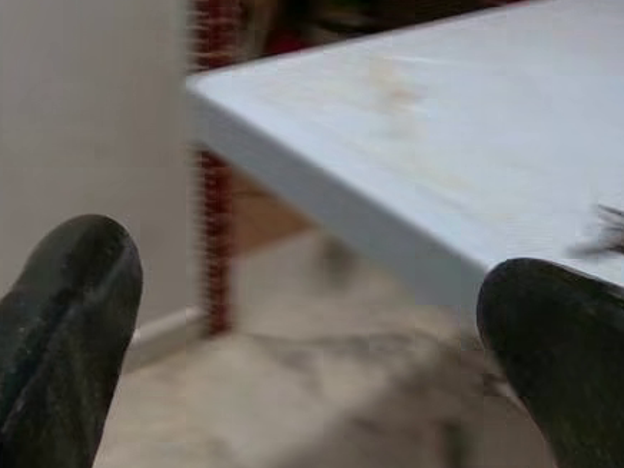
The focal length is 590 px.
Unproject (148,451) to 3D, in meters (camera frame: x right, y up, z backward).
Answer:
(-0.272, -0.360, -0.938)

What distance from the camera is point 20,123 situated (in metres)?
0.765

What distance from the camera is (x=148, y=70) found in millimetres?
831

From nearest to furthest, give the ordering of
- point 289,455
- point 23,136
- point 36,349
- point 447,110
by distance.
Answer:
point 36,349, point 447,110, point 23,136, point 289,455

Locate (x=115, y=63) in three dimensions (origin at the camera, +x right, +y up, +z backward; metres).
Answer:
(-0.279, 0.240, -0.803)

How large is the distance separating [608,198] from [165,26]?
68.1 centimetres

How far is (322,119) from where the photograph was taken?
376 mm

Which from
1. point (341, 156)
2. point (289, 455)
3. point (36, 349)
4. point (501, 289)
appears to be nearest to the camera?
point (36, 349)

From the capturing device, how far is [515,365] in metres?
0.096

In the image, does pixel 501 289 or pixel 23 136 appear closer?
pixel 501 289

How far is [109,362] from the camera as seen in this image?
0.083 m

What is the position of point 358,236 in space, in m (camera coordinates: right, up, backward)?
(0.026, -0.002, -0.342)

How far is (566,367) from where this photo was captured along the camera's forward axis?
0.083 meters

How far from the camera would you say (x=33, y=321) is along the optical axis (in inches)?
2.58

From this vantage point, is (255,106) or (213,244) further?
(213,244)

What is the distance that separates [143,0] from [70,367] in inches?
32.63

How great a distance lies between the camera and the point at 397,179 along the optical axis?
32.3cm

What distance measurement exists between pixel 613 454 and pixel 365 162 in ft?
0.890

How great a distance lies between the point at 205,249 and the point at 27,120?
0.377 metres

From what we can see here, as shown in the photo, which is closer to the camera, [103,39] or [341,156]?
[341,156]

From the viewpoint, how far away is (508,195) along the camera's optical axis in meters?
0.319

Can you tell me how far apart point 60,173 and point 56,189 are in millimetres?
25
